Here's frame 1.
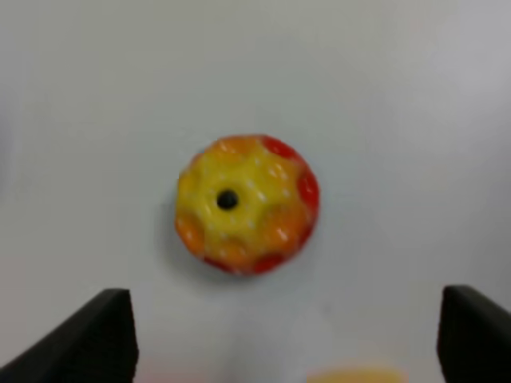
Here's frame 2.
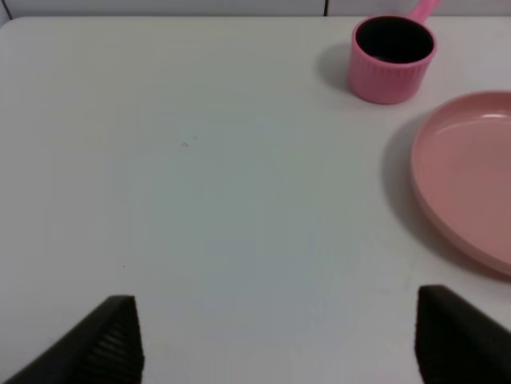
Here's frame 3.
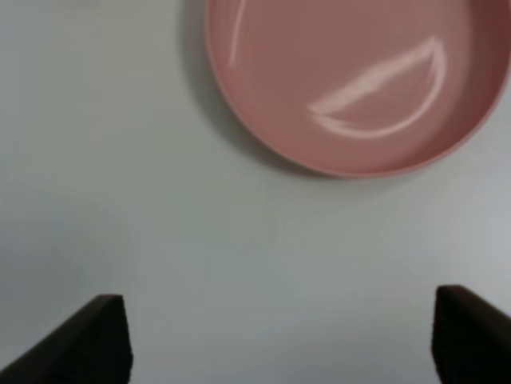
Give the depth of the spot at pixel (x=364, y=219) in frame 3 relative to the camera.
13.1 inches.
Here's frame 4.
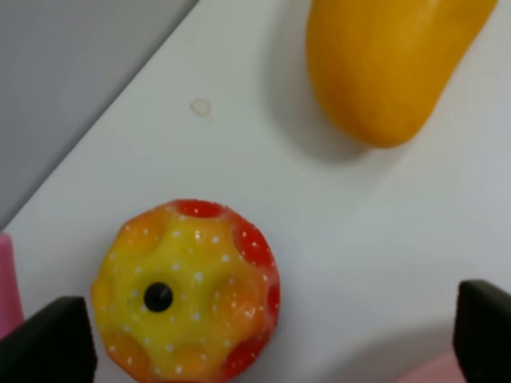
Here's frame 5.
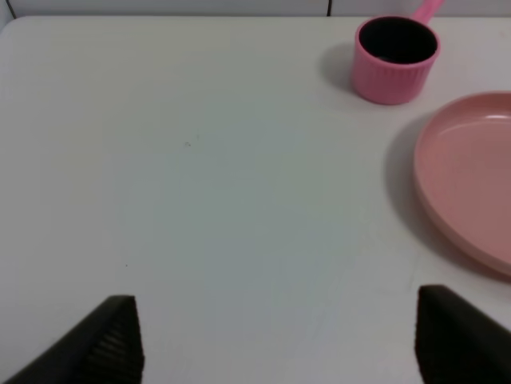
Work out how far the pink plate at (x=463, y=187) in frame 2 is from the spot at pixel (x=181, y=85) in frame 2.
12.5 inches.
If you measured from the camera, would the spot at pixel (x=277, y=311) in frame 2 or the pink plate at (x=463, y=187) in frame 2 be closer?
The spot at pixel (x=277, y=311) in frame 2.
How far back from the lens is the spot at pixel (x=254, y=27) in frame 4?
8.7 inches.
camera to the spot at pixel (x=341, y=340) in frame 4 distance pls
7.1 inches.
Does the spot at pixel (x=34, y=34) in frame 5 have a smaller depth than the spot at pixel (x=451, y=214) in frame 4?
Nope.
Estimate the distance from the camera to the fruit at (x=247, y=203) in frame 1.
7.9 inches.
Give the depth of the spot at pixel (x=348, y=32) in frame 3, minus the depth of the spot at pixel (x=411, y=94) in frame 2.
-8.1 inches.
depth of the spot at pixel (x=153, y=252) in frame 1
9.5 inches.
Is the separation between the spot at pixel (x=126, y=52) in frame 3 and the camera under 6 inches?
Nope.
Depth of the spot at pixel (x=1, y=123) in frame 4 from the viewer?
8.3 inches.
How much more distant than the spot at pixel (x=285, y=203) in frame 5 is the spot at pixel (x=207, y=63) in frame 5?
5.2 inches.
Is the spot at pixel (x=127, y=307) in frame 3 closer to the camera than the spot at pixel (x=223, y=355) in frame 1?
Nope.
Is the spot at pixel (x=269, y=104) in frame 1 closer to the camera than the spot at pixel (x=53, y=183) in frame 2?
Yep.
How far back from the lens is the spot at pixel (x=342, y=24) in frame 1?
9.7 inches.
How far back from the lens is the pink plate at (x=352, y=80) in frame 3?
13.3 inches.
